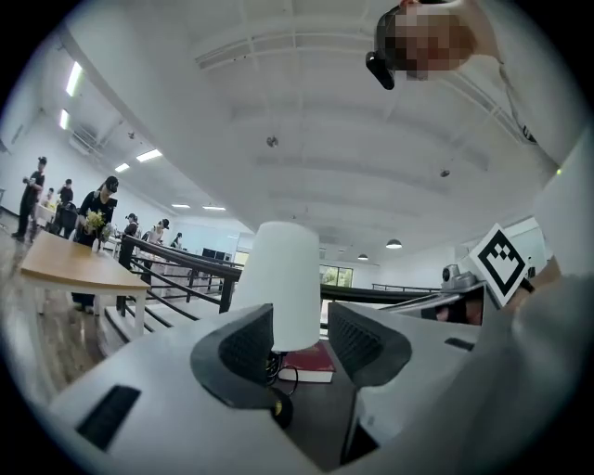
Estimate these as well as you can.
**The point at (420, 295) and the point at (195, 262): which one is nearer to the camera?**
point at (420, 295)

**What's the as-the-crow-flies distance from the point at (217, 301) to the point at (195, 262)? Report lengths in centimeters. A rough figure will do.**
32

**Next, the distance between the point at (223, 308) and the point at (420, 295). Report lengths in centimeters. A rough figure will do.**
124

